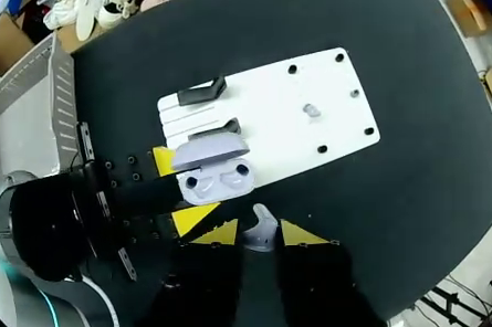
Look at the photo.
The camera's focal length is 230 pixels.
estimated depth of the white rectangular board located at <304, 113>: 32.1cm
